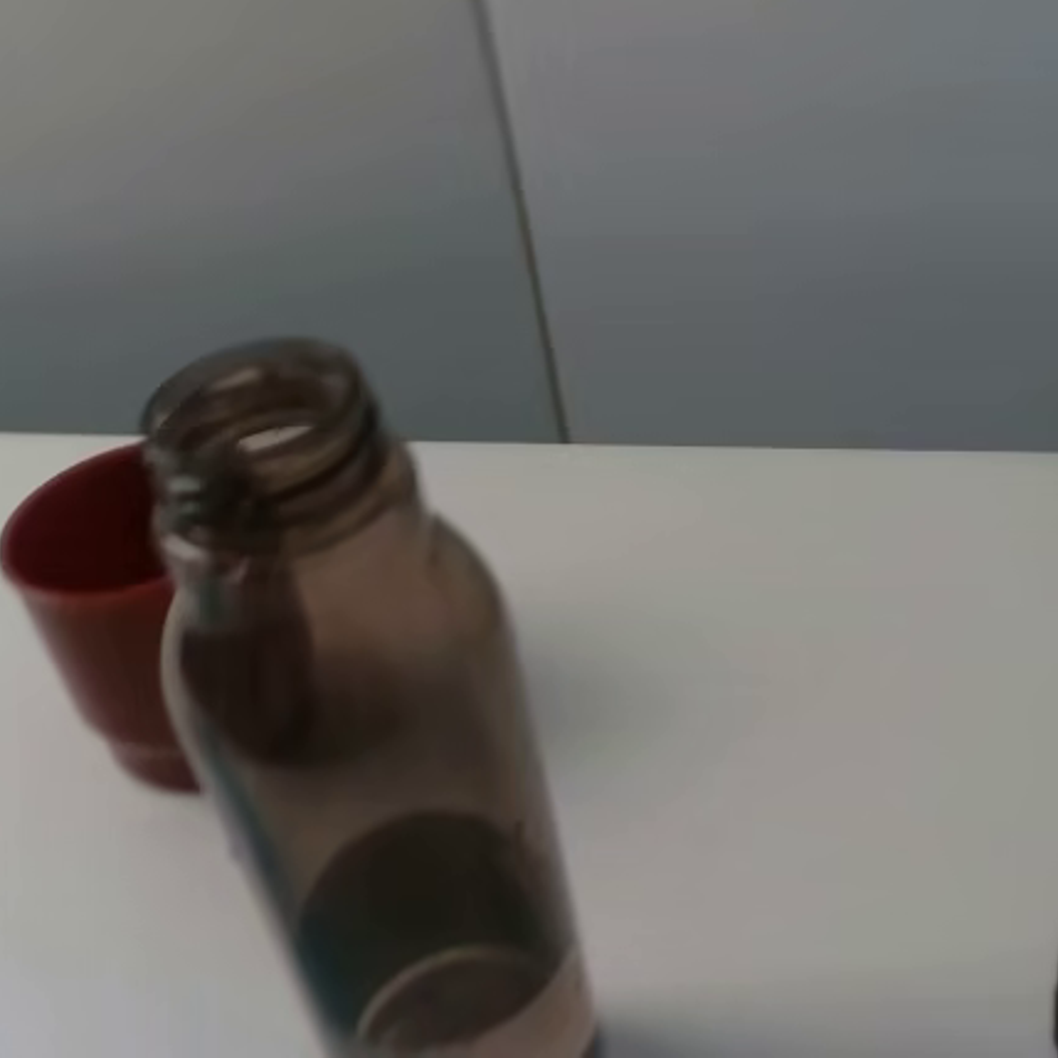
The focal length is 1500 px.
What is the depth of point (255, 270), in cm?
73.1
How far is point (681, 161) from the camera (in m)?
0.627
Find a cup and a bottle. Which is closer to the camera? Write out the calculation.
Cup: pixel (77, 553), depth: about 47.7 cm
Bottle: pixel (341, 669), depth: about 25.7 cm
Compare the depths: 25.7 < 47.7
Closer to the camera: bottle
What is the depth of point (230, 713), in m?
0.260
